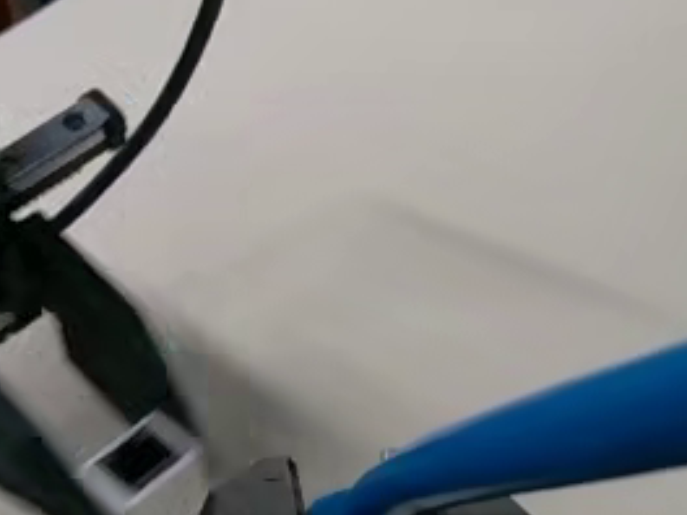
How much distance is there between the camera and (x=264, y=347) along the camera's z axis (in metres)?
0.297

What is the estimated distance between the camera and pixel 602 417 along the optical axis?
58 mm

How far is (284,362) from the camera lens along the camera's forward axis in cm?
28.8

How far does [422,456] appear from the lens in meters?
0.069

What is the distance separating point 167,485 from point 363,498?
12.3 cm

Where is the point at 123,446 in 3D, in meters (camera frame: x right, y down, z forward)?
(-0.044, 0.038, 0.200)

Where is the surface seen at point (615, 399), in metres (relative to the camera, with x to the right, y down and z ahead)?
(0.015, 0.008, 0.057)

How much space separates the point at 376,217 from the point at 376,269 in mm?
27

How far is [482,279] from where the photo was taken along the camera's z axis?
0.950 feet

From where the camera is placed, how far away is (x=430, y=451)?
0.068 m

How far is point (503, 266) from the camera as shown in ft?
0.955

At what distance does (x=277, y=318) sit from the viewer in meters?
0.306

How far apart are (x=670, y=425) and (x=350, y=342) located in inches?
9.15

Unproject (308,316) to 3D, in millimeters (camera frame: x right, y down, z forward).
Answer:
(-10, 18, 301)

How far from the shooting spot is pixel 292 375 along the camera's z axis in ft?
0.928
